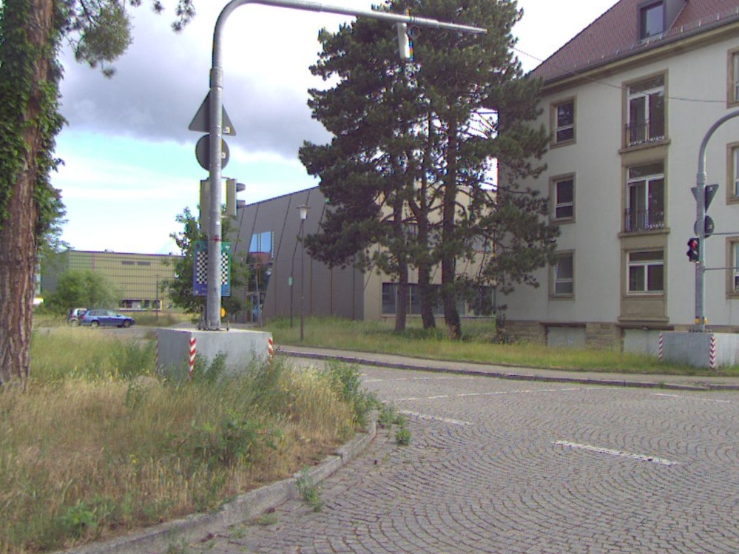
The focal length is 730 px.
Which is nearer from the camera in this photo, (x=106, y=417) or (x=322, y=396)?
(x=106, y=417)

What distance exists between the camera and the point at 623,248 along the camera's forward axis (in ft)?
108

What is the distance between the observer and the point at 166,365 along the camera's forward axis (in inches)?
382

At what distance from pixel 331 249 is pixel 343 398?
24186 mm

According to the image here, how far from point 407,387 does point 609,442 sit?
525cm

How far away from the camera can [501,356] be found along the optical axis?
21186 mm

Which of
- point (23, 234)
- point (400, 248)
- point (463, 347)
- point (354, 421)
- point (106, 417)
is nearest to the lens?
point (106, 417)

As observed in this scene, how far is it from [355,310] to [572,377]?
31.9 m

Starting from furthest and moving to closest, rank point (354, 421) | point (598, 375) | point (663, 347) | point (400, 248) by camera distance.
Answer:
point (400, 248) → point (663, 347) → point (598, 375) → point (354, 421)

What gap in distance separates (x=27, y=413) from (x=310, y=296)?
4646cm

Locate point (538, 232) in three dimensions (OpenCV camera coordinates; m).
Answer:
(7.32, -1.85, 33.07)

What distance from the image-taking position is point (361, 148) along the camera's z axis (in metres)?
34.5

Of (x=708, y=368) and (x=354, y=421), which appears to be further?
(x=708, y=368)

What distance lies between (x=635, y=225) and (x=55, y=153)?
89.5 feet

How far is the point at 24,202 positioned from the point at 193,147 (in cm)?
313

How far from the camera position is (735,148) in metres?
29.4

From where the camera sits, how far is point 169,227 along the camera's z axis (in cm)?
3990

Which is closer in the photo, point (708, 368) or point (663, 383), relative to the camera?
point (663, 383)

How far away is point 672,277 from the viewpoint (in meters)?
30.9

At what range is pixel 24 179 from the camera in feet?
30.1

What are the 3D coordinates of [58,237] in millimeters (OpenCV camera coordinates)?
(-16669, -2020, 37571)

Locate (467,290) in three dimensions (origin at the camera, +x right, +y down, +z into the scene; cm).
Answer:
(395, 55, 3032)

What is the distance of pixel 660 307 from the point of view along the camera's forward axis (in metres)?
31.3
